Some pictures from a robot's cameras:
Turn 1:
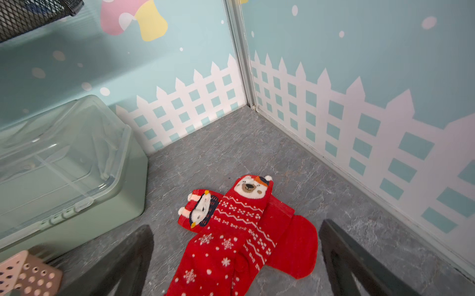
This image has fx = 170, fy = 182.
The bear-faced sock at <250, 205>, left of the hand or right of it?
Right
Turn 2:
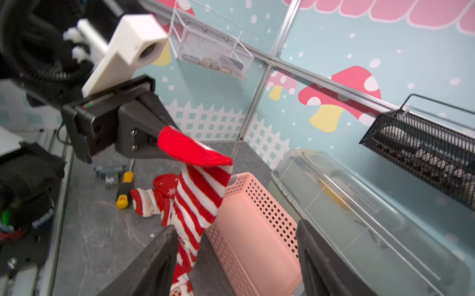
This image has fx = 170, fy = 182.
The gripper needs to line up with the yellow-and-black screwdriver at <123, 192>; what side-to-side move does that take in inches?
Left by 10.9 in
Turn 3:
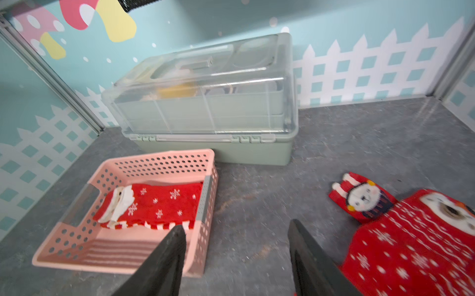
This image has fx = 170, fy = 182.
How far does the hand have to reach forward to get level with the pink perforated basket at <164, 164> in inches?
11.2 in
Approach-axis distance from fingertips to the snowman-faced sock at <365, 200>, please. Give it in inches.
6.4 in
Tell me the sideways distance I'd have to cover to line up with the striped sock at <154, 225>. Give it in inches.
Left by 6.7 in
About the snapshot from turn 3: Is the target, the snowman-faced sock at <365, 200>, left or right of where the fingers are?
Right
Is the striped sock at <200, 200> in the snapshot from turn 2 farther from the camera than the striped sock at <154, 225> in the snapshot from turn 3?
No
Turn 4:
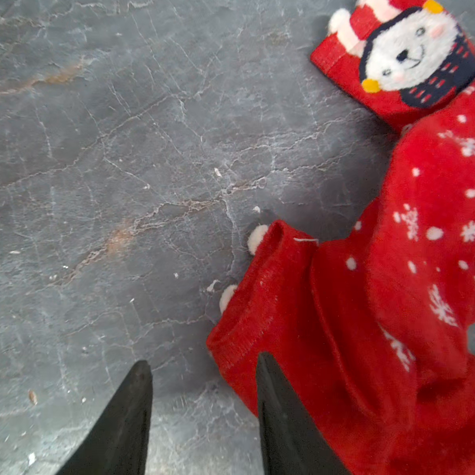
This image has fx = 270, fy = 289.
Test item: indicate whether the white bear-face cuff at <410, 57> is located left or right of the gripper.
Right
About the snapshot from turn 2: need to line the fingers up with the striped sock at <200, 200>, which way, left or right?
Left
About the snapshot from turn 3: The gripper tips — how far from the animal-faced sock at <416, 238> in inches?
12.0 in
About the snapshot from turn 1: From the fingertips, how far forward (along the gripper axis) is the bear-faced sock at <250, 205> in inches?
6.3 in
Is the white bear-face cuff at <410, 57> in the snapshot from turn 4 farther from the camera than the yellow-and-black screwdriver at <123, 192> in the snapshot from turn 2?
No
